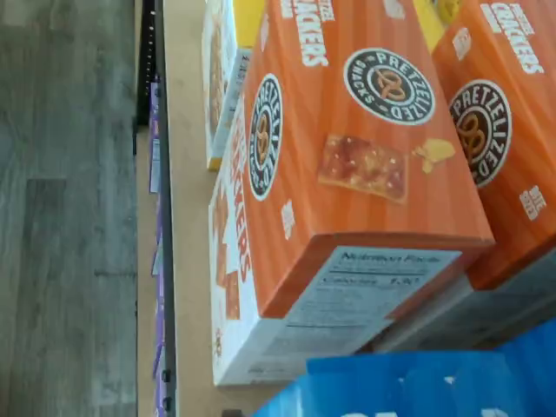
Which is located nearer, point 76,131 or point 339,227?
point 339,227

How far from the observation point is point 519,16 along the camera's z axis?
0.28 metres

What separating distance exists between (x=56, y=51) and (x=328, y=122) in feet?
4.55

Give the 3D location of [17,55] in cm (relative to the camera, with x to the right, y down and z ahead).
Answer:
(-68.0, -41.3, 133.9)

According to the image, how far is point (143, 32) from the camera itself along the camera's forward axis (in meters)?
1.00

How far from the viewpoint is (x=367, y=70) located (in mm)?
217

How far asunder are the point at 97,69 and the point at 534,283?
133.2 centimetres

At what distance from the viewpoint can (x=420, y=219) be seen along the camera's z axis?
0.18 meters

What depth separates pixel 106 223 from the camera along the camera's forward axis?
1.16 meters

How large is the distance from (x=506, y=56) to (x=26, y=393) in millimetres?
980

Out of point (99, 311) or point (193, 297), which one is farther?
point (99, 311)

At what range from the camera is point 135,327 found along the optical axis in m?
1.06

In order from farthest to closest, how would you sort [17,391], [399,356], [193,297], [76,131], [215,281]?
1. [76,131]
2. [17,391]
3. [193,297]
4. [215,281]
5. [399,356]

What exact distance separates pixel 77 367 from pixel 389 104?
953 millimetres

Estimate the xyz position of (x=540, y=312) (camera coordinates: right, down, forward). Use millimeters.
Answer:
(158, 58, 327)

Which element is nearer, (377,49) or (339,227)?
(339,227)

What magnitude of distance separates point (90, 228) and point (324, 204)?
1.06 m

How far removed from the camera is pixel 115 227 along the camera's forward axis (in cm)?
116.2

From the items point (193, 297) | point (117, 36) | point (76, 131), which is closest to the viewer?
point (193, 297)

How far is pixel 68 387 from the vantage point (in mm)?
973

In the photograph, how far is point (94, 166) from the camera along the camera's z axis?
122.5 cm

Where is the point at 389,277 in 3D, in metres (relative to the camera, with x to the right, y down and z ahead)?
(0.041, 0.024, 0.208)

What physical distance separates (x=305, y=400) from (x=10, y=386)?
3.211 feet
